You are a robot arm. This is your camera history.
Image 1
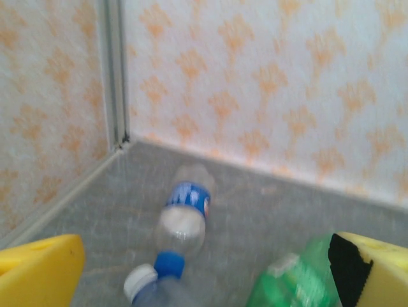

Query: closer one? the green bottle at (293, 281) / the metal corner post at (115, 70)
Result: The green bottle.
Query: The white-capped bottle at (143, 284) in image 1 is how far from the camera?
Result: About 22.9 centimetres.
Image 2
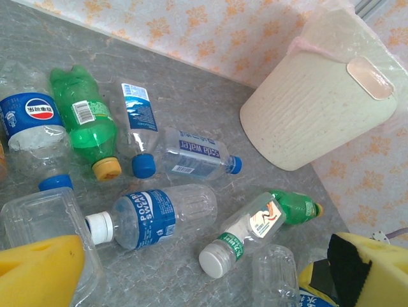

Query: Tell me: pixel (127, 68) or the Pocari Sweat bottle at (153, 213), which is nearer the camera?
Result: The Pocari Sweat bottle at (153, 213).
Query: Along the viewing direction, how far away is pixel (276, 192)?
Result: About 45.4 centimetres.
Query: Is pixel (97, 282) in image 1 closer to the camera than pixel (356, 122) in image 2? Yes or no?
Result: Yes.
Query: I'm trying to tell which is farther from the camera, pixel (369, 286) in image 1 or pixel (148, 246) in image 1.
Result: Pixel (148, 246) in image 1.
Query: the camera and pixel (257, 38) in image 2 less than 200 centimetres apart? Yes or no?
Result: Yes.
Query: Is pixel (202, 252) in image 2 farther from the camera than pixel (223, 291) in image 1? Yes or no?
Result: Yes.
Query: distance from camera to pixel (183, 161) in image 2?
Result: About 36.6 centimetres.
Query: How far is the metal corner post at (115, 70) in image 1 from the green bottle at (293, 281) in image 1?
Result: About 44.2 centimetres.
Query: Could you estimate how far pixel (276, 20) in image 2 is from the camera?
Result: About 66.1 centimetres.
